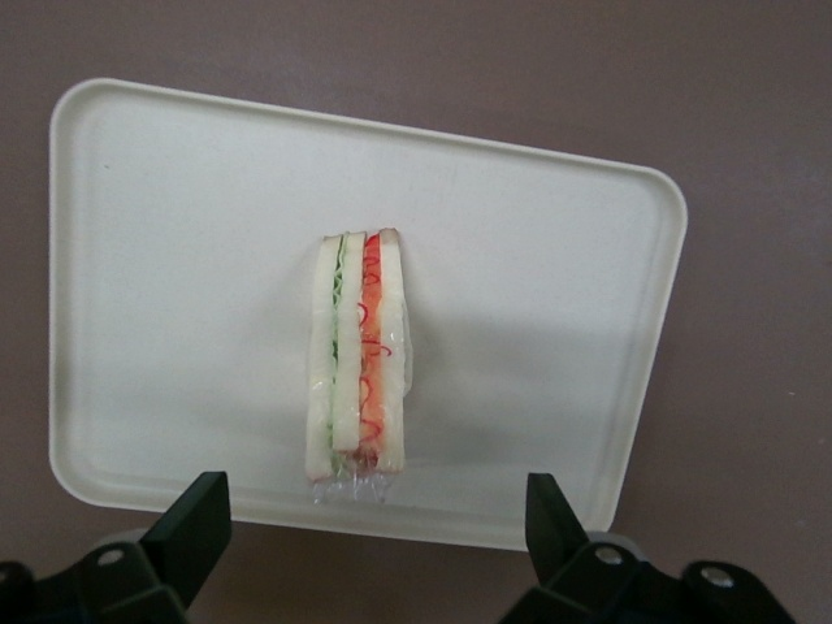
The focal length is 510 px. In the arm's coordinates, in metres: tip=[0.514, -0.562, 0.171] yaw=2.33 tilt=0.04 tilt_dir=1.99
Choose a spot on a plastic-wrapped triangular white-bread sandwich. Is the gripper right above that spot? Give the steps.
Plastic-wrapped triangular white-bread sandwich: at (359, 345)
Spot straight below the gripper: (387, 391)
Error right in the picture ~ -0.014 m
Error up in the picture ~ 0.022 m
Picture right, in the arm's axes = (cos(yaw), sin(yaw)) = (cos(2.33), sin(2.33)) = (-0.688, 0.725)
Picture up, in the arm's axes = (-sin(yaw), cos(yaw)) = (-0.725, -0.688)
Move = error right * picture right + error up * picture up = -0.014 * (-0.688, 0.725) + 0.022 * (-0.725, -0.688) = (-0.006, -0.025) m
New position = tip + move = (0.514, -0.562) + (-0.006, -0.025) = (0.508, -0.587) m
Distance to move = sqrt((-0.006)**2 + (-0.025)**2) = 0.026 m
Lined up (within 0.02 m)? 0.026 >= 0.02, so no
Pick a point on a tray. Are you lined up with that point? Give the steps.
Tray: at (195, 202)
Spot straight below the gripper: (387, 391)
Error right in the picture ~ -0.114 m
Error up in the picture ~ 0.097 m
Picture right, in the arm's axes = (cos(yaw), sin(yaw)) = (cos(2.33), sin(2.33)) = (-0.688, 0.725)
Picture up, in the arm's axes = (-sin(yaw), cos(yaw)) = (-0.725, -0.688)
Move = error right * picture right + error up * picture up = -0.114 * (-0.688, 0.725) + 0.097 * (-0.725, -0.688) = (0.008, -0.149) m
New position = tip + move = (0.514, -0.562) + (0.008, -0.149) = (0.522, -0.711) m
Distance to move = sqrt(0.008**2 + (-0.149)**2) = 0.149 m
Lined up (within 0.02 m)? 0.149 >= 0.02, so no
